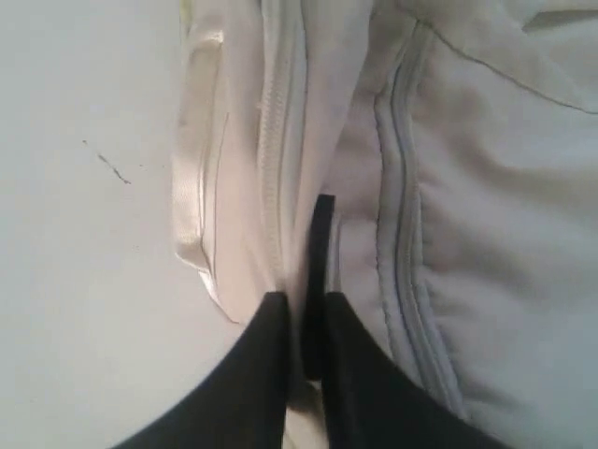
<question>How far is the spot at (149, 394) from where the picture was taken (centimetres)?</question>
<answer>Roughly 32.8 centimetres.</answer>
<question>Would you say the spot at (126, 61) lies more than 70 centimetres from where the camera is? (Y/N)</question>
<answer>N</answer>
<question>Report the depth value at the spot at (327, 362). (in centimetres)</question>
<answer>I'd estimate 8.3 centimetres.</answer>
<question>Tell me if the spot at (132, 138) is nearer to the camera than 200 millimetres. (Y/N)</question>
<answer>N</answer>
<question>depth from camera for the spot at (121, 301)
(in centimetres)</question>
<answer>33.1 centimetres from the camera.</answer>
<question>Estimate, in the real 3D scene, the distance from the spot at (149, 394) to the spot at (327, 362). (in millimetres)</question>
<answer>About 289 millimetres, straight-line.</answer>
